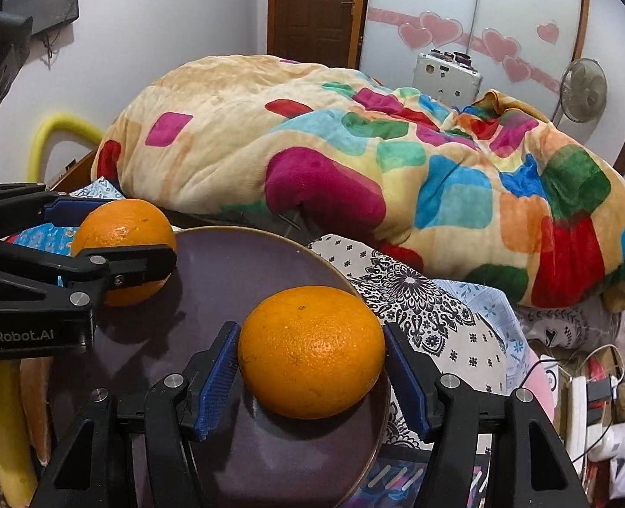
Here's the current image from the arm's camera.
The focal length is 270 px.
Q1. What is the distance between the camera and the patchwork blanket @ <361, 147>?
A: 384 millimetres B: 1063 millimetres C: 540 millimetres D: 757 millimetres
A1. A

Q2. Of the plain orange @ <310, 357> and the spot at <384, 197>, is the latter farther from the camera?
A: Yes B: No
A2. A

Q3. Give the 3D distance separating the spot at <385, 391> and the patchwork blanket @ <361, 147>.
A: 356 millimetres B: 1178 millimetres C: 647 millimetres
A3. A

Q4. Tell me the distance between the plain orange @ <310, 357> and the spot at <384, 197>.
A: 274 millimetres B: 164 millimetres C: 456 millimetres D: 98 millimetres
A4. A

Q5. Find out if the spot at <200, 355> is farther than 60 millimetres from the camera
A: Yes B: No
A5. A

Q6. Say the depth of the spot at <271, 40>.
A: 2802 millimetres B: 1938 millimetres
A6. B

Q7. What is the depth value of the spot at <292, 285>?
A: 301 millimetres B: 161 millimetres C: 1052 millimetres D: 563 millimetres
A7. B

